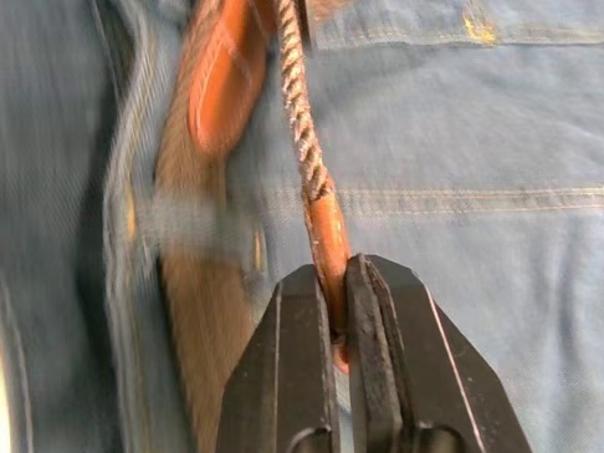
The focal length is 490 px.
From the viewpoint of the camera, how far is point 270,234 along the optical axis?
162 millimetres

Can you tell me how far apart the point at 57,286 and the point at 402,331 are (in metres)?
0.10

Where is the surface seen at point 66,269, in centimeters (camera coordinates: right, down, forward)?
(-6.5, 1.2, 13.8)

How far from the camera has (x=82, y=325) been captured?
136mm

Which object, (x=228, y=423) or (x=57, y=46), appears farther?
(x=57, y=46)

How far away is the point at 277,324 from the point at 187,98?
91mm

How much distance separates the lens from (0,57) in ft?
0.47

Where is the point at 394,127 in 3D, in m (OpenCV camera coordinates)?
(0.038, -0.041, 0.199)

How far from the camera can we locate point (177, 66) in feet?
0.48

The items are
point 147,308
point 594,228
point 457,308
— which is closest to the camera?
point 147,308

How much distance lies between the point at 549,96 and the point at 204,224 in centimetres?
18.7

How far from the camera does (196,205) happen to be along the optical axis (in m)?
0.14

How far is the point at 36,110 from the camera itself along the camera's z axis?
0.14 m

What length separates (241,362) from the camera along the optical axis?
68 millimetres

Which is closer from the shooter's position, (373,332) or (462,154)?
(373,332)

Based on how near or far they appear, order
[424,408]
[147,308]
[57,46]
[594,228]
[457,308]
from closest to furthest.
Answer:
[424,408] < [147,308] < [57,46] < [457,308] < [594,228]

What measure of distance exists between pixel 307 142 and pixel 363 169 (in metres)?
0.09

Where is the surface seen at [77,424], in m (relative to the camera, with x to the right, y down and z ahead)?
(-0.059, 0.052, 0.129)

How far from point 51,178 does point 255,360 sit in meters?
0.10

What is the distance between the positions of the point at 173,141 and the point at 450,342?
101 mm

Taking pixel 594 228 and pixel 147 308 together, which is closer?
pixel 147 308

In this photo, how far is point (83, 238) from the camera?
14.0 centimetres

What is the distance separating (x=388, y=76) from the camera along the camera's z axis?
0.20m
